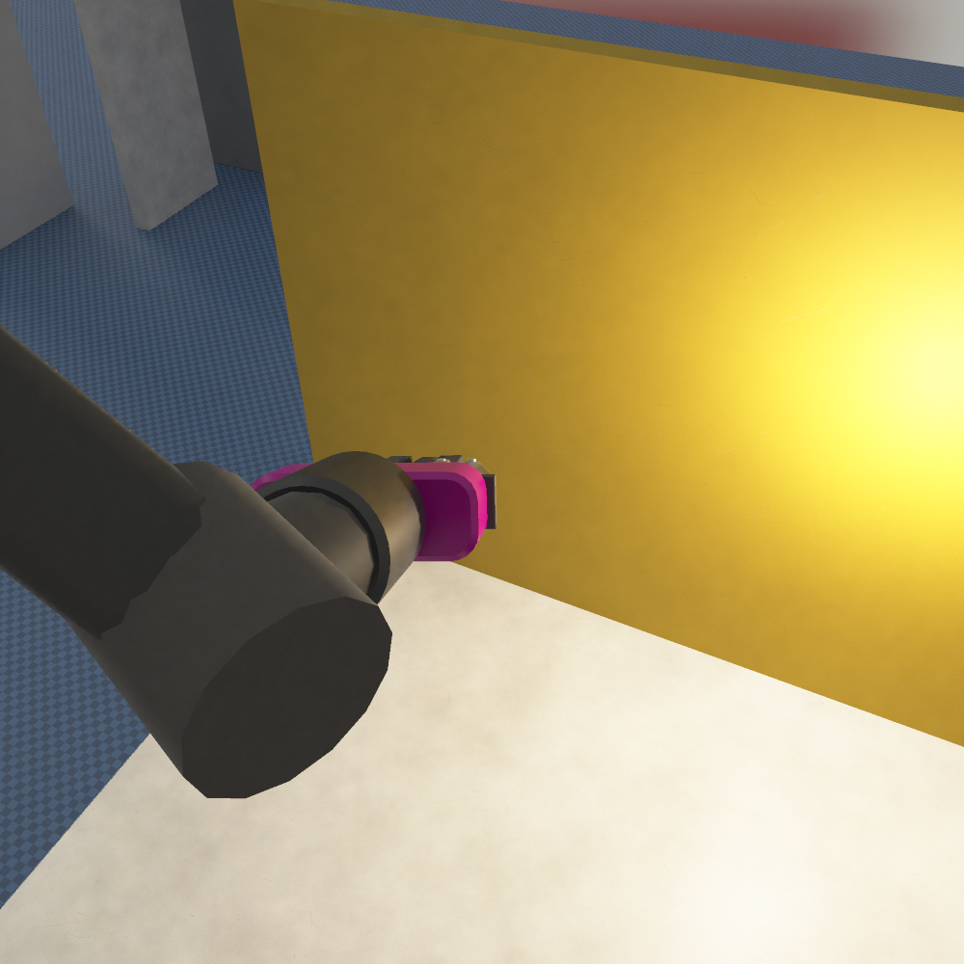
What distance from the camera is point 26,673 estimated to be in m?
1.78

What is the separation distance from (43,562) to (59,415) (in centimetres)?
3.4

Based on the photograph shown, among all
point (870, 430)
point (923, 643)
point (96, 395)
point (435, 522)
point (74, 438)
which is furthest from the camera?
point (96, 395)

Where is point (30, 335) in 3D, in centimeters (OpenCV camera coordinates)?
(-117.4, -38.0, 257.3)

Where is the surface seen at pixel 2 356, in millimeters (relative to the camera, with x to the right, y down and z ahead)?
(-111, -29, 229)

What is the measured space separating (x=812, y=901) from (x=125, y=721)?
1316 mm

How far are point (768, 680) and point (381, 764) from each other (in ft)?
1.10

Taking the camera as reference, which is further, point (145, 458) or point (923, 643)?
point (923, 643)

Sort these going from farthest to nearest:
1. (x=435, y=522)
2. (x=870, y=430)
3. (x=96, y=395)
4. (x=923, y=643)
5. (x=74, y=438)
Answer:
(x=96, y=395), (x=923, y=643), (x=870, y=430), (x=435, y=522), (x=74, y=438)

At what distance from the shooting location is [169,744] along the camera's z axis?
21.7cm

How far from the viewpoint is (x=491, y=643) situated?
88.1cm

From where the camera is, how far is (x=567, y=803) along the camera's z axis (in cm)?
76.6

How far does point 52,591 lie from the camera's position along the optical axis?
8.96 inches

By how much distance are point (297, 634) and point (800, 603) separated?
2.087ft

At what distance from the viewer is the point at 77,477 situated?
0.732 feet

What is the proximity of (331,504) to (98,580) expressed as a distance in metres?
0.09

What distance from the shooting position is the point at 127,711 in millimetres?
1720

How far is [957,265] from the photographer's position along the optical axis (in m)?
0.56

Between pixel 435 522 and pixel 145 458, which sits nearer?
pixel 145 458

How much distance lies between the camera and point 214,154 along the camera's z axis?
328.2 cm

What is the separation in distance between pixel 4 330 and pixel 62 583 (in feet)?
0.22

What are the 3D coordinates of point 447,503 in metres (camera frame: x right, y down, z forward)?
(-0.013, 0.008, 0.381)
